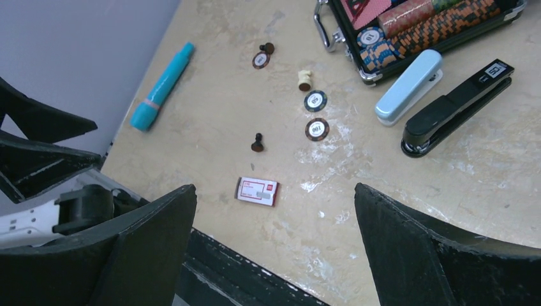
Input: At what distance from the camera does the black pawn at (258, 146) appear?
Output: about 47.4 centimeters
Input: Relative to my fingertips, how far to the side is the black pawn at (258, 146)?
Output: left 2.8 centimeters
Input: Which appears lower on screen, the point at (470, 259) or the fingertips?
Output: the point at (470, 259)
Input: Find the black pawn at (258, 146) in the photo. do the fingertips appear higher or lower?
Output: lower
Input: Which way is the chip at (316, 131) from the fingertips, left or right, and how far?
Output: right 6.8 centimeters
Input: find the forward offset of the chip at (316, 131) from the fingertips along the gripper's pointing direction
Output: about 25.3 centimeters
